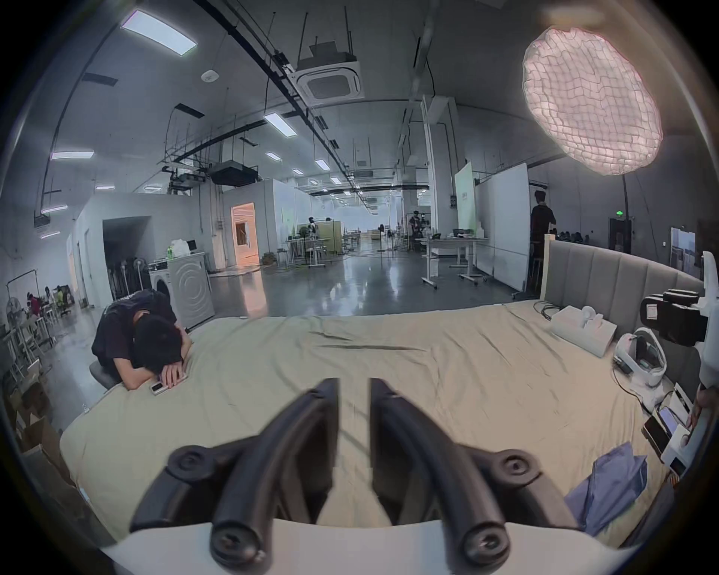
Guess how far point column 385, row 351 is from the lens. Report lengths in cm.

70.1 centimetres

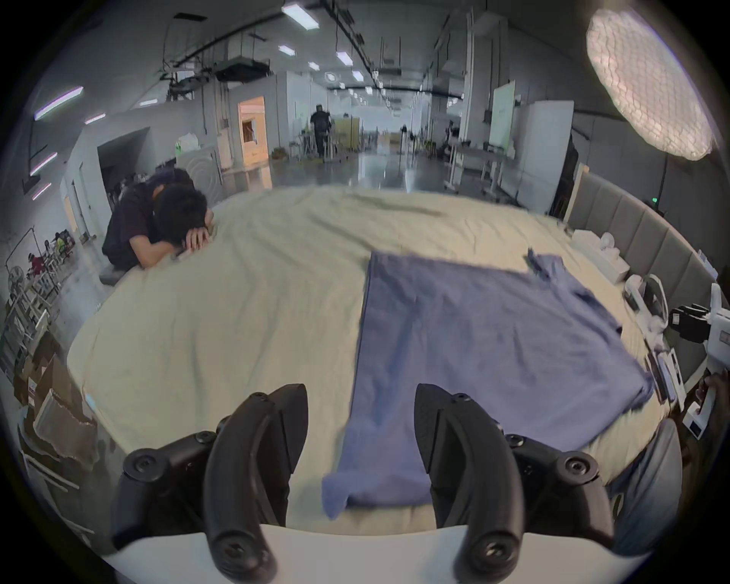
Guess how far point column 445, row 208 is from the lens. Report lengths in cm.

76.1 centimetres

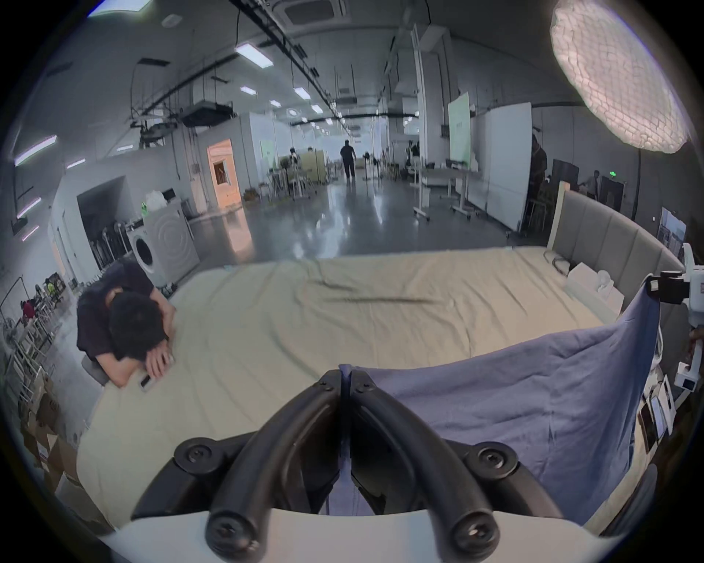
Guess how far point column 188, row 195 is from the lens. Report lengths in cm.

511.0 centimetres

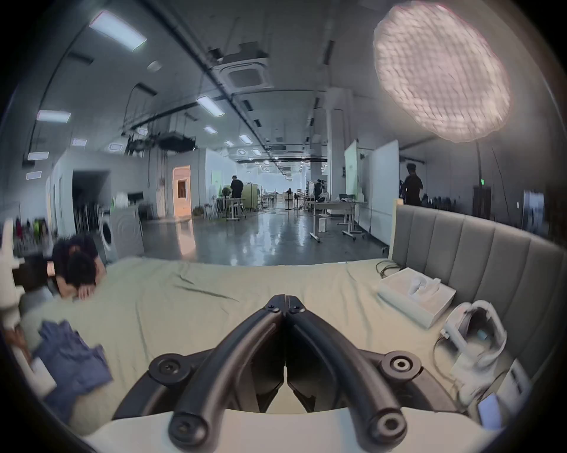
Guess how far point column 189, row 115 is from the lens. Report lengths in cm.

531.5 centimetres

